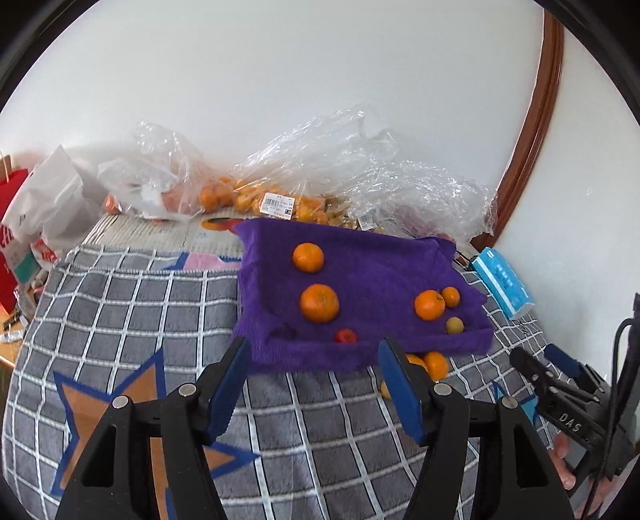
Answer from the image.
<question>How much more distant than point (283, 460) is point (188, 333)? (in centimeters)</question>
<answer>About 6 centimetres.</answer>
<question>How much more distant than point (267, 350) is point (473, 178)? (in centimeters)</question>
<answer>About 35 centimetres.</answer>
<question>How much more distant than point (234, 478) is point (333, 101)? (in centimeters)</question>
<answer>About 25 centimetres.</answer>
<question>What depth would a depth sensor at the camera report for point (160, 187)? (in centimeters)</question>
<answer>Somewhere near 24 centimetres.</answer>
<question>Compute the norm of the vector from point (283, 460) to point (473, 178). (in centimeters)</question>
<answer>approx 73 centimetres</answer>
